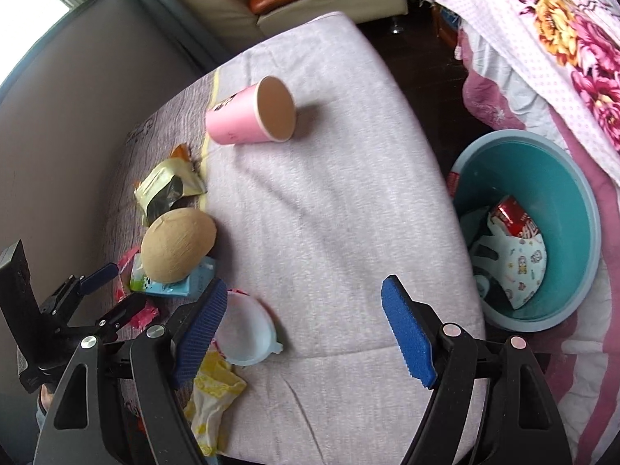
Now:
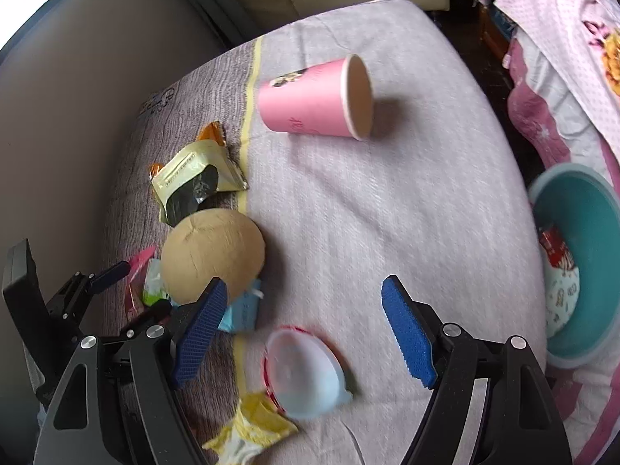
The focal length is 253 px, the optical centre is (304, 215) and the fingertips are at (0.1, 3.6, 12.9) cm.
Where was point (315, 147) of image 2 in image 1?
[252, 153]
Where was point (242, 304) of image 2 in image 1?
[198, 276]
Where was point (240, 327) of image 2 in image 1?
[196, 294]
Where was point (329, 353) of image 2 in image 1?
[263, 310]
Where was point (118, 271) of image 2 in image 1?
[107, 271]
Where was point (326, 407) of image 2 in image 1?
[261, 356]
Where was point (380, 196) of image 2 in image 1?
[298, 182]
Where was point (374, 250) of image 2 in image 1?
[292, 224]
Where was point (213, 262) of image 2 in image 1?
[174, 242]
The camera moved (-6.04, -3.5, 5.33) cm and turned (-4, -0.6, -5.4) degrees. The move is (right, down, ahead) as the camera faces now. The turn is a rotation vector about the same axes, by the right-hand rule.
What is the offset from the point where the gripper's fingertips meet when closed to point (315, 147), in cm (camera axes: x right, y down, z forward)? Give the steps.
Match in image 1: (252, 153)
Lens distortion: small
Without the rotation = (252, 153) rotated by (4, 0.6, 5.4) degrees = (261, 129)
Shift in x = 261 - 315 = -54 px
Pixels from centre = 261 - 304 = -43 px
Depth = (focal length * move right - pixels from centre * move ahead) / shift = (253 * (-6.04) - (-43) * 5.33) / (-54) = (-1528.12 - (-229.19)) / (-54) = -1298.93 / (-54) = 24.1 cm
Right of the camera ~ 1.0 cm
Down from the camera ~ -6.7 cm
Offset = (right, down, depth) - fingertips = (1.0, -6.7, 24.1) - (0.1, 3.6, 12.9) = (0.9, -10.3, 11.2) cm
Between the fingers? no
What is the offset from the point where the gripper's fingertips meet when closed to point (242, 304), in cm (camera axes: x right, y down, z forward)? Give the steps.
Match in image 1: (198, 276)
Lens distortion: small
Without the rotation = (198, 276) rotated by (4, 0.6, 5.4) degrees = (198, 248)
Shift in y = 248 - 304 = -56 px
Pixels from centre = 248 - 215 = 33 px
Depth = (focal length * move down - pixels from centre * move ahead) / shift = (253 * (-3.5) - 33 * 5.33) / (-56) = (-885.5 - 175.89) / (-56) = -1061.39 / (-56) = 19.0 cm
Right of the camera ~ -5.0 cm
Down from the camera ~ 7.1 cm
Offset = (right, down, depth) - fingertips = (-5.0, 7.1, 19.0) - (0.1, 3.6, 12.9) = (-5.1, 3.5, 6.1) cm
Between the fingers? no
